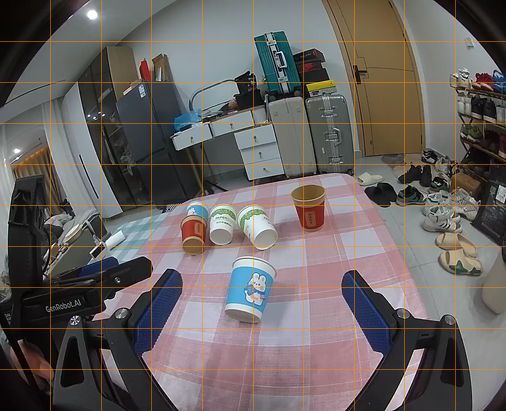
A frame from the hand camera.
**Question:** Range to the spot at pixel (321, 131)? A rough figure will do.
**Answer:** 145 cm

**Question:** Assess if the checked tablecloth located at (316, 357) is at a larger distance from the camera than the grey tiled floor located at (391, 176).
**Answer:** no

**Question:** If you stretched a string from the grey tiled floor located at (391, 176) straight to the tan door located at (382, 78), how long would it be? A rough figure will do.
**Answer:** 117 cm

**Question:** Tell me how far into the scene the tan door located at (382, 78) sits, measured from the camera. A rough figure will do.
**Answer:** 140 cm

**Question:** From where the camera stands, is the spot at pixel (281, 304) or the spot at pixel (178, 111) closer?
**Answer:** the spot at pixel (281, 304)

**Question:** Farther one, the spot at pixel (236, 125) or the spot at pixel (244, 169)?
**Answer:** the spot at pixel (244, 169)

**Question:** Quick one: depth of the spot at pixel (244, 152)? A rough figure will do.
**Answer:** 169 cm

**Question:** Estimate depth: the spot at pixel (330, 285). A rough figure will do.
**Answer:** 29 cm

